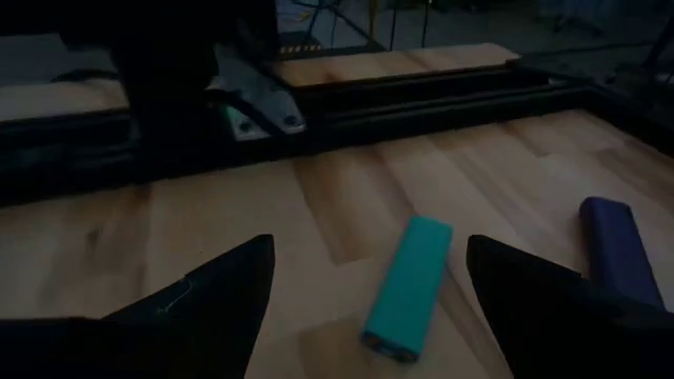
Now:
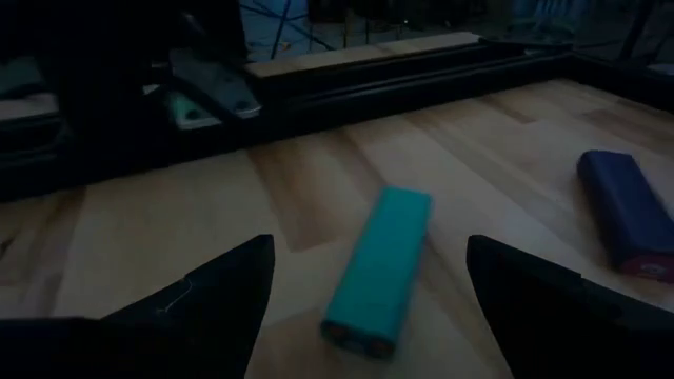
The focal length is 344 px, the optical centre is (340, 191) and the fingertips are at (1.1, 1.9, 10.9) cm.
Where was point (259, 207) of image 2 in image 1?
[302, 218]
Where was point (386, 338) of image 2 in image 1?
[412, 349]
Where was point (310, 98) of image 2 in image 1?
[348, 115]
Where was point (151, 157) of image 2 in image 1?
[208, 161]
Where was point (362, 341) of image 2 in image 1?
[393, 349]
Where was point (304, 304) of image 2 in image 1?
[343, 313]
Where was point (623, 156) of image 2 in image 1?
[622, 205]
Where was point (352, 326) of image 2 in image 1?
[386, 339]
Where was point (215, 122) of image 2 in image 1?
[265, 135]
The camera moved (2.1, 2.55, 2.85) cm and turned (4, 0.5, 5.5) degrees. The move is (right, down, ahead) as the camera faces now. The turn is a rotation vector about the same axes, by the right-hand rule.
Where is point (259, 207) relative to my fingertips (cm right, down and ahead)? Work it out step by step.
Match in image 1: (302, 218)
Lens distortion: small
Corrected for the turn = (302, 218) rotated by (-4, -0.5, -5.5) degrees = (303, 246)
Shift in x = 303 - 259 = 44 px
Pixels from centre = 303 - 340 = -37 px
Depth = (focal length × move right - pixels from centre × move ahead) / shift = (344 × 2.1 - (-37) × 2.85) / 44 = (722.4 - (-105.45)) / 44 = 827.85 / 44 = 18.8 cm
Right of the camera = (x - centre x) × depth / focal length = (259 - 340) × 18.8 / 344 = -4.4 cm
Down from the camera = (y - centre y) × depth / focal length = (207 - 191) × 18.8 / 344 = 0.9 cm
From the fingertips = (right, down, depth) - fingertips = (-4.4, 0.9, 18.8) - (1.1, 1.9, 10.9) = (-5.5, -1.0, 7.9) cm
Would closing now pinch that exact spot? no
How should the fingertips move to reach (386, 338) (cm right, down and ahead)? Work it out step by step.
Match in image 1: (412, 349)
Lens distortion: small
Corrected for the turn = (412, 349) rotated by (-4, -0.5, -5.5) degrees = (428, 371)
Shift in x = 428 - 386 = 42 px
Pixels from centre = 428 - 340 = 88 px
Depth = (focal length × move right - pixels from centre × move ahead) / shift = (344 × 2.1 - 88 × 2.85) / 42 = (722.4 - 250.8) / 42 = 471.6 / 42 = 11.2 cm
Right of the camera = (x - centre x) × depth / focal length = (386 - 340) × 11.2 / 344 = 1.5 cm
Down from the camera = (y - centre y) × depth / focal length = (338 - 191) × 11.2 / 344 = 4.8 cm
From the fingertips = (right, down, depth) - fingertips = (1.5, 4.8, 11.2) - (1.1, 1.9, 10.9) = (0.4, 2.9, 0.3) cm
Would closing now pinch that exact spot? no
